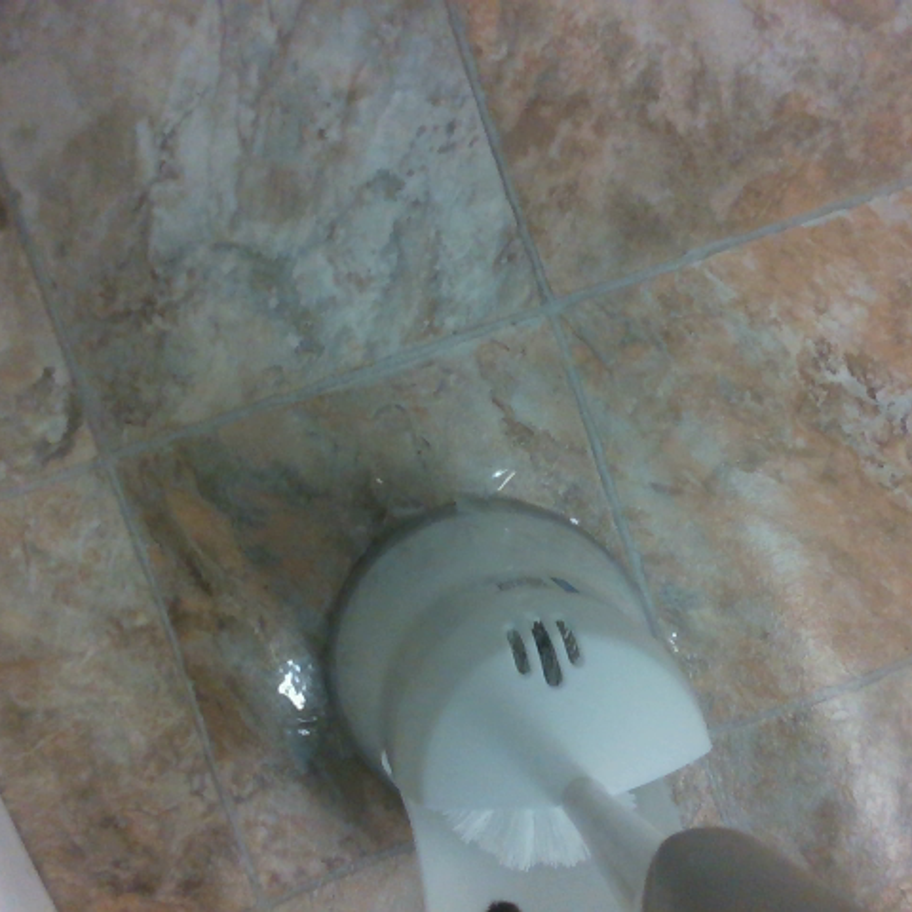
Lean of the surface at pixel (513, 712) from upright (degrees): 53 degrees
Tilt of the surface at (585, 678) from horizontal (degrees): 39 degrees
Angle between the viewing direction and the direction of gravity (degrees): 6 degrees
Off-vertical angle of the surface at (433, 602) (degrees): 6 degrees
